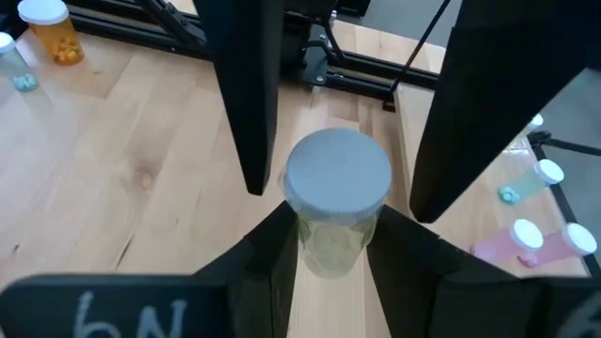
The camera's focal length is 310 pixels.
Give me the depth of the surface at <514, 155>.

That's 405mm.

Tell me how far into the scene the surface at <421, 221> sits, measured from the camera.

The depth is 86mm.

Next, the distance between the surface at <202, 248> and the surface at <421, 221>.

About 259mm, straight-line.

